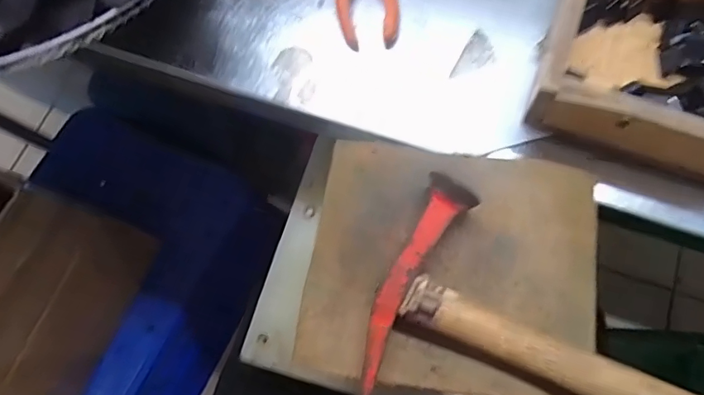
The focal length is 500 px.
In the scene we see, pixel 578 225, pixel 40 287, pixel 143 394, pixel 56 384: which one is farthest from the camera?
pixel 143 394

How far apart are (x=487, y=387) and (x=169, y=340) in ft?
2.366

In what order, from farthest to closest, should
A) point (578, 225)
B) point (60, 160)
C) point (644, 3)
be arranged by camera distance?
point (60, 160)
point (644, 3)
point (578, 225)

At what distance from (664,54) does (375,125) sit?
234 mm

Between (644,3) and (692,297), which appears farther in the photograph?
(692,297)

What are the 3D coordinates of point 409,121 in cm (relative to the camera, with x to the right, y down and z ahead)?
(4.8, -6.3, 39.4)

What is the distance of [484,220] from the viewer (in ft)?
1.067

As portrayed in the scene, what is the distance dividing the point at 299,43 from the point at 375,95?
8.2cm

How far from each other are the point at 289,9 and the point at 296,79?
69mm

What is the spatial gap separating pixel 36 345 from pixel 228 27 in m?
0.525

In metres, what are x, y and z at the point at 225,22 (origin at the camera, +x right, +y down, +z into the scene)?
(-0.107, -0.151, 0.423)

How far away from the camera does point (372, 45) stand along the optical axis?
0.408 m

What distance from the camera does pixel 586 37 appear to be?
371mm

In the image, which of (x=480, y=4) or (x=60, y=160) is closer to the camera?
(x=480, y=4)

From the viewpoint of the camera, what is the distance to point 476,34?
395 millimetres

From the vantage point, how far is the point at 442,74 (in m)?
0.394

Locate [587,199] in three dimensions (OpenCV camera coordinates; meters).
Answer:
(0.162, 0.001, 0.326)

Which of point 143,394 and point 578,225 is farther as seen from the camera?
point 143,394

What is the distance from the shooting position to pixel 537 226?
31.9 cm

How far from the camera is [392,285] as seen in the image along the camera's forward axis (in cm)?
29.9

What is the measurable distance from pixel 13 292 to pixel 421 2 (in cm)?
56.8

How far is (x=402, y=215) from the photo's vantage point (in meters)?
0.338

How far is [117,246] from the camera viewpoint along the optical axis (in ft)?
2.654
